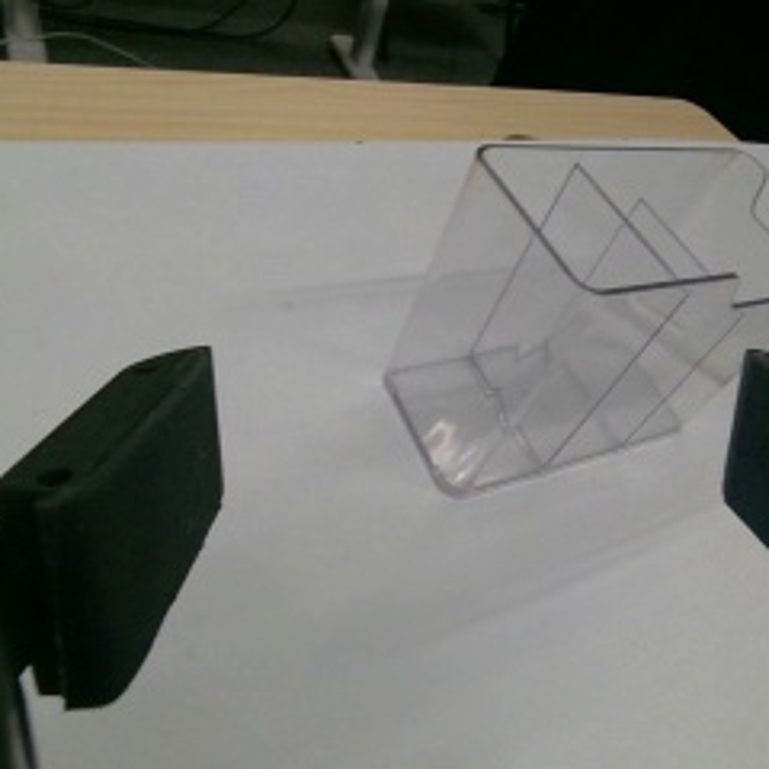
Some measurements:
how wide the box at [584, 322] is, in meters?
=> Approximately 0.145 meters.
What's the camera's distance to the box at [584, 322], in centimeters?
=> Roughly 17.9 centimeters.
